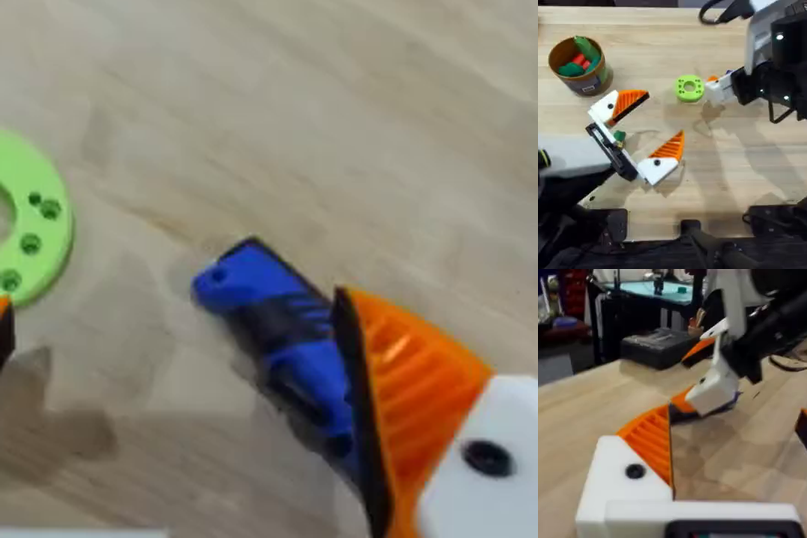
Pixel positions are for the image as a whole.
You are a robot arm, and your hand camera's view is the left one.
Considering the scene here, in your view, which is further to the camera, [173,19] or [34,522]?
[173,19]

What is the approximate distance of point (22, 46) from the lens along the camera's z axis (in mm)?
331

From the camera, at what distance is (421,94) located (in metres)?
0.41

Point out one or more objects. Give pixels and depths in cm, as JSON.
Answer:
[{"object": "blue screwdriver", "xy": [282, 337], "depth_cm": 30.6}]

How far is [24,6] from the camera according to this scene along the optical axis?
33.7cm

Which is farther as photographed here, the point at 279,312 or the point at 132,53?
the point at 132,53

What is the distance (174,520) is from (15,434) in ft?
0.28

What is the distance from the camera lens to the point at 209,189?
352mm

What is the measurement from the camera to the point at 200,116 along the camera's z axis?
0.36 metres

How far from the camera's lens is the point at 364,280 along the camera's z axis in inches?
14.61

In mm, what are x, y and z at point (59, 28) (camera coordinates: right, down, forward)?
(-110, -128, 341)

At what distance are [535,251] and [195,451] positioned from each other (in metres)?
0.23

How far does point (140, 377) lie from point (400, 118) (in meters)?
0.21

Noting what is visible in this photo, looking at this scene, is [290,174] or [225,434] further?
[290,174]

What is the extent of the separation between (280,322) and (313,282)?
0.06m

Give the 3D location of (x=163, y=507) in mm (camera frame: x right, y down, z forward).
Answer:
(-49, 111, 307)

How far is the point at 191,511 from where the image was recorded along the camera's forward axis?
0.31m

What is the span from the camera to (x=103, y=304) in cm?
31.8
